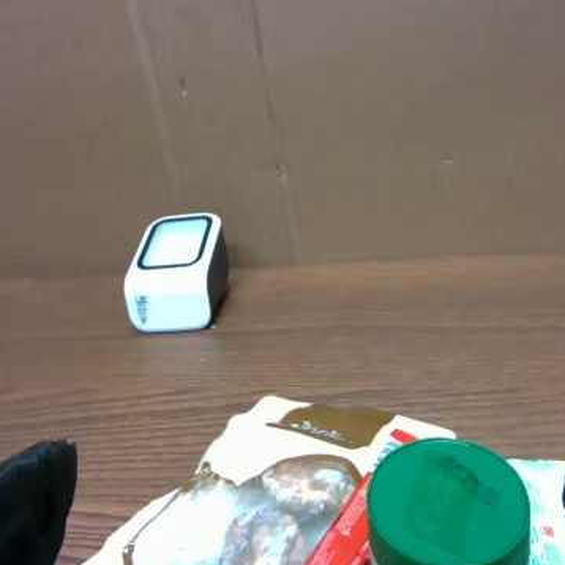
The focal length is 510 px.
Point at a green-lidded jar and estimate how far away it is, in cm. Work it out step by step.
Position in the image: (447, 491)
Edge pixels: (368, 503), (527, 503)
Size in the image = 527 - 368 = 159 px
Actual size ≈ 6.2 cm
Depth = focal length × actual size / size in the image = 510 × 6.2 / 159 = 19.9 cm
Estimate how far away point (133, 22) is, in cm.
56.8
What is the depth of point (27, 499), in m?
0.081
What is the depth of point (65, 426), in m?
0.414
